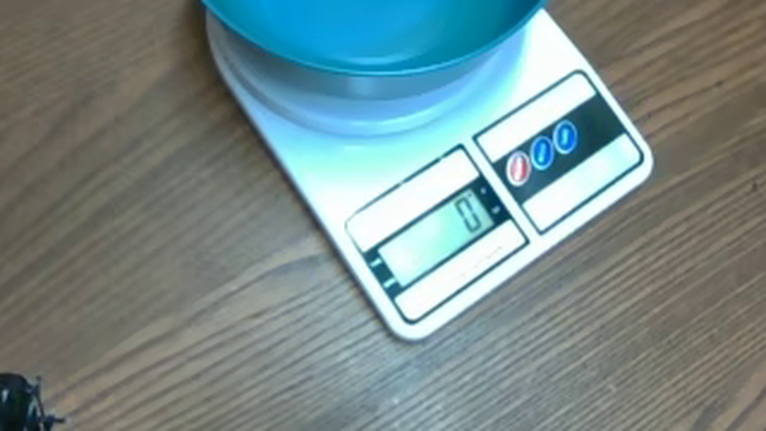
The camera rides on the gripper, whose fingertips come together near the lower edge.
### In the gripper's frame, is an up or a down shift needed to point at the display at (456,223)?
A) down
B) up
A

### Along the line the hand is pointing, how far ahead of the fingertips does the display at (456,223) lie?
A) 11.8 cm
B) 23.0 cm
B

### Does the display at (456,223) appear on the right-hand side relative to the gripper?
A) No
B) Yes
B

